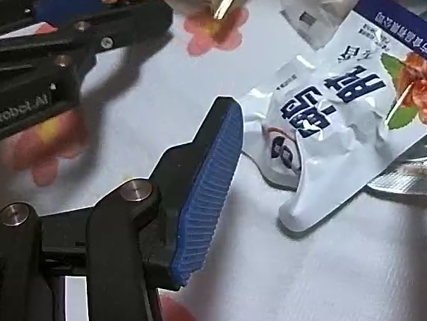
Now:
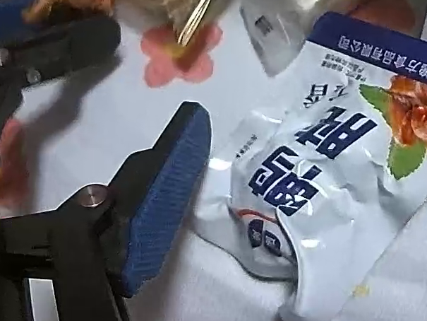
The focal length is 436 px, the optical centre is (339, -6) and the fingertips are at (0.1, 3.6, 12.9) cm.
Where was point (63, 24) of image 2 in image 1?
[132, 4]
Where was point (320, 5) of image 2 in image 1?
out of view
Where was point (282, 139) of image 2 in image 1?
[313, 81]
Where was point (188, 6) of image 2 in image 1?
out of view
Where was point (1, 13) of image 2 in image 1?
out of view
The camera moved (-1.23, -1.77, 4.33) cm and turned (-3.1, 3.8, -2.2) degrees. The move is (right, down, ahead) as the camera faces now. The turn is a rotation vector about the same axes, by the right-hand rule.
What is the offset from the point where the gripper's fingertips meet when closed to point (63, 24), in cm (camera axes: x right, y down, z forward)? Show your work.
In image 1: (132, 4)
Lens distortion: too large to triangulate
Estimated depth ≈ 12.4 cm
Right of the camera ≈ -9.2 cm
Down from the camera ≈ 1.0 cm
From the fingertips = (right, down, depth) - fingertips = (-9.2, 1.0, 12.4) - (0.1, 3.6, 12.9) = (-9.3, -2.6, -0.5) cm
Would closing now pinch that exact spot? no
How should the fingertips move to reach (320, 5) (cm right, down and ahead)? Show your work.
In image 1: out of view, so can't triangulate
Estimated depth ≈ 14.7 cm
Right of the camera = (x - centre x) · depth / focal length = (320 - 339) · 14.7 / 436 = -0.6 cm
Down from the camera = (y - centre y) · depth / focal length = (5 - (-6)) · 14.7 / 436 = 0.4 cm
From the fingertips = (right, down, depth) - fingertips = (-0.6, 0.4, 14.7) - (0.1, 3.6, 12.9) = (-0.7, -3.2, 1.8) cm
Would closing now pinch that exact spot? no
